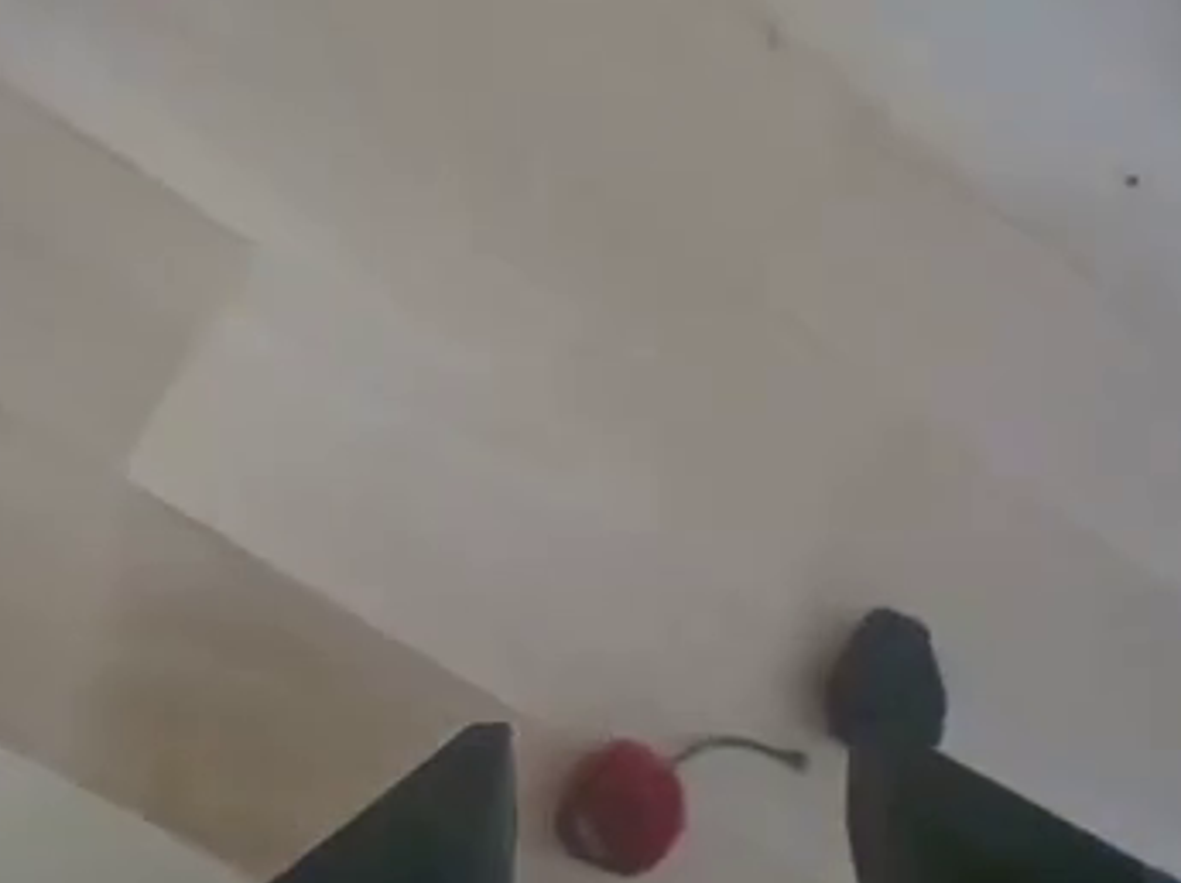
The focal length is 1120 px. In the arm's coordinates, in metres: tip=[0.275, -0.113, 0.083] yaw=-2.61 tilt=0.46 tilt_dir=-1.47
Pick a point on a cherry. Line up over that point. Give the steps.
Cherry: pixel (628, 809)
Spot straight below the gripper: (553, 730)
Error right in the picture ≈ 0.012 m
Error up in the picture ≈ -0.014 m
Picture right, in the arm's axes = (cos(yaw), sin(yaw)) = (cos(-2.61), sin(-2.61)) = (-0.862, -0.507)
Picture up, in the arm's axes = (-sin(yaw), cos(yaw)) = (0.507, -0.862)
Move = error right × picture right + error up × picture up = 0.012 × (-0.862, -0.507) + (-0.014) × (0.507, -0.862) = (-0.017, 0.006) m
New position = tip + move = (0.275, -0.113) + (-0.017, 0.006) = (0.258, -0.107) m
Distance to move = √((-0.017)² + 0.006²) = 0.018 m
Lined up before moving (within 0.02 m)? 0.018 < 0.02, so yes
